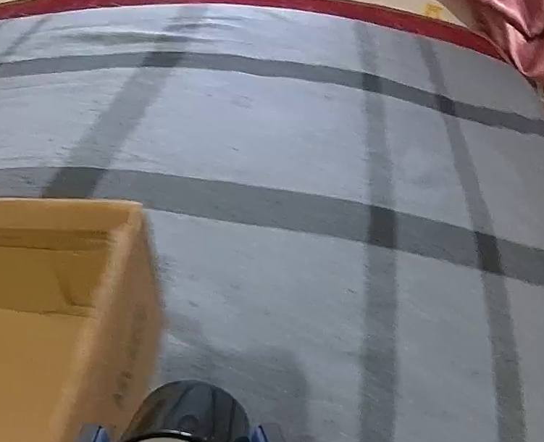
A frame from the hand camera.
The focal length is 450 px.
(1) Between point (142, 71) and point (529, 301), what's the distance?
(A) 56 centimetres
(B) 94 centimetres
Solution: A
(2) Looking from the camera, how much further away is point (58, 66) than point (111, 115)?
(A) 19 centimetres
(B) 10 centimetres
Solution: B
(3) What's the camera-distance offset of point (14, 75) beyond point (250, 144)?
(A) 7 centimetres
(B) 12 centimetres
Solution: B
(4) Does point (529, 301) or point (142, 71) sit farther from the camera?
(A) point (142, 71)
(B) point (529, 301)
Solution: A
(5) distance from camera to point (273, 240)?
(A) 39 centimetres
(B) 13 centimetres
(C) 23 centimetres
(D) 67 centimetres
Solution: A
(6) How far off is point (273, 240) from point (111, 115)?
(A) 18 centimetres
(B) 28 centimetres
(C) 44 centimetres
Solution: B
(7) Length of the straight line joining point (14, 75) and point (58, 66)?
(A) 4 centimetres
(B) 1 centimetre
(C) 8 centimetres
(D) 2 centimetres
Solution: C
